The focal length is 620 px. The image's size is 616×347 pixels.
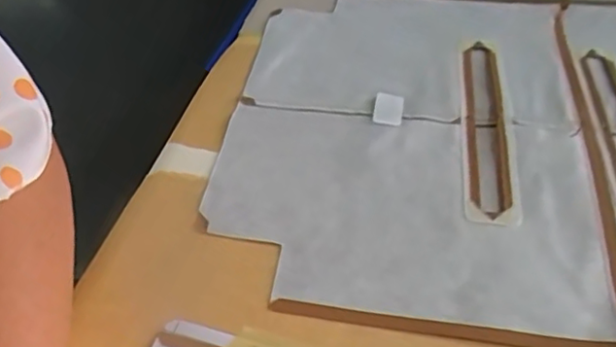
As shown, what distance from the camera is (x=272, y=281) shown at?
1.109 feet

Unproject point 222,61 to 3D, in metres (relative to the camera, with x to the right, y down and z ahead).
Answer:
(-0.068, -0.088, 0.489)

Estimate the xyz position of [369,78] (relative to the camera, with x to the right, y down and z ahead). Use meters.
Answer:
(0.045, -0.071, 0.476)

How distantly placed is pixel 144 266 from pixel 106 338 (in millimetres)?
50

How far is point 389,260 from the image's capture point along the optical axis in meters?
0.349

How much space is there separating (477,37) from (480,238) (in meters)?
0.217

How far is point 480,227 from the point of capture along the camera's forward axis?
1.207 feet

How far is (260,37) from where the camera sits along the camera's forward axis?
0.518 meters

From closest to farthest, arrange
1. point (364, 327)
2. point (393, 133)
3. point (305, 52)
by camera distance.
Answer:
point (364, 327) → point (393, 133) → point (305, 52)

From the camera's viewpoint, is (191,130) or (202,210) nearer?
(202,210)

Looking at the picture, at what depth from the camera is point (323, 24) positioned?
1.738ft

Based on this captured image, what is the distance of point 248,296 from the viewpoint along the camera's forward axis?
0.331m

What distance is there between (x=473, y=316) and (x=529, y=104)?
0.599ft

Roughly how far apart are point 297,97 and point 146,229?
0.161 meters

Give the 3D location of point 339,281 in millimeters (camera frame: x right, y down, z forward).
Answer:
(17, 59, 339)

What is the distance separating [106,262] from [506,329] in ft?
0.715

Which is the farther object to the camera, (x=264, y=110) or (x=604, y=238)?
(x=264, y=110)

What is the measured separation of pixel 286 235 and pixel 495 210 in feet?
0.409

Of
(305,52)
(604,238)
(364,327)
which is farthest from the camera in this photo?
(305,52)

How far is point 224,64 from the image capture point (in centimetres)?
48.6

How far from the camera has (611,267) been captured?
0.347 m

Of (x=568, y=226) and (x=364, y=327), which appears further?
(x=568, y=226)

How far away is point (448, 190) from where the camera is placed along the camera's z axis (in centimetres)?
38.6
